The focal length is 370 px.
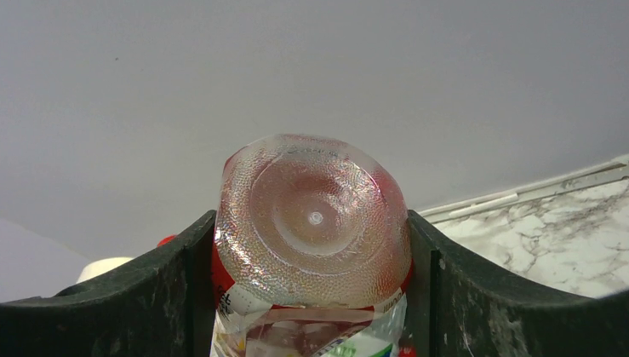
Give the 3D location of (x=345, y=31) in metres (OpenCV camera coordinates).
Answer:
(0.037, -0.173, 0.429)

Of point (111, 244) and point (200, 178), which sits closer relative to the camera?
point (200, 178)

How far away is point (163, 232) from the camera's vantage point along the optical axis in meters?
0.809

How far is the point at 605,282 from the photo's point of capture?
48.5cm

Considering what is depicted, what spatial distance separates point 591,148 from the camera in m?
0.560

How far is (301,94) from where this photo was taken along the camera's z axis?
1.647 ft

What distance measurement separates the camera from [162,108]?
0.533 meters

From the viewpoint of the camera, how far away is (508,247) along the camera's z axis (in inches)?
22.77

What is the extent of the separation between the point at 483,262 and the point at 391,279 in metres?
0.032

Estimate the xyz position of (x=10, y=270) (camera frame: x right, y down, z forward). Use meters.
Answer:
(-0.640, 0.194, 0.801)

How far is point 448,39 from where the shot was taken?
43.1 centimetres

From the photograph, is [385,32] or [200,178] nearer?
[385,32]

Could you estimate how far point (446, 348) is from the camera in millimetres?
83

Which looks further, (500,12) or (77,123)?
(77,123)

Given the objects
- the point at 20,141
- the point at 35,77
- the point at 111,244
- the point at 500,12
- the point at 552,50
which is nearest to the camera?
the point at 500,12

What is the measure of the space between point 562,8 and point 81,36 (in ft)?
1.850

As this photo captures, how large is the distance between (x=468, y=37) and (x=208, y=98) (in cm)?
34.5

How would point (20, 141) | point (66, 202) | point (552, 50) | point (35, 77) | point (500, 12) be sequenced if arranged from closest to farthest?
point (500, 12)
point (552, 50)
point (35, 77)
point (20, 141)
point (66, 202)

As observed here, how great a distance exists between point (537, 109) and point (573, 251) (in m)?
0.218

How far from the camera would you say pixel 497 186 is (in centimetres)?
63.8

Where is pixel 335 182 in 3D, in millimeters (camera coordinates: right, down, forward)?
(7, 1, 127)

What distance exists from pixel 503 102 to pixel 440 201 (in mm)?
237

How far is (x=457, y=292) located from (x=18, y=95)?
0.652 meters
